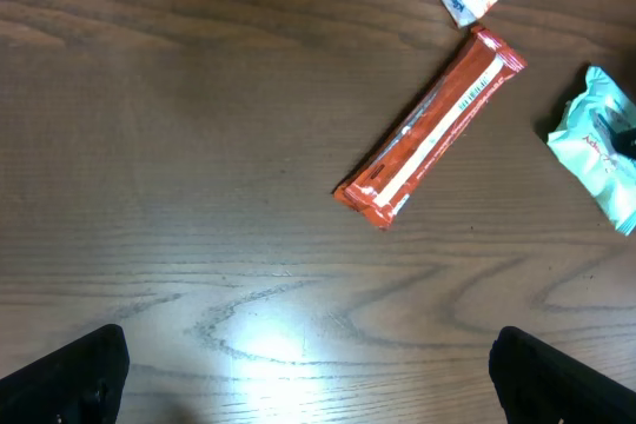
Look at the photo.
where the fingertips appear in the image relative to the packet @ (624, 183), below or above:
Below.
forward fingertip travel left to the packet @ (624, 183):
25.0 centimetres.
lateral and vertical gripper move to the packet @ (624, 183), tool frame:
28.9 centimetres right, 5.5 centimetres down.
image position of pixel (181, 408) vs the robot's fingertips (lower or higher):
Lower.
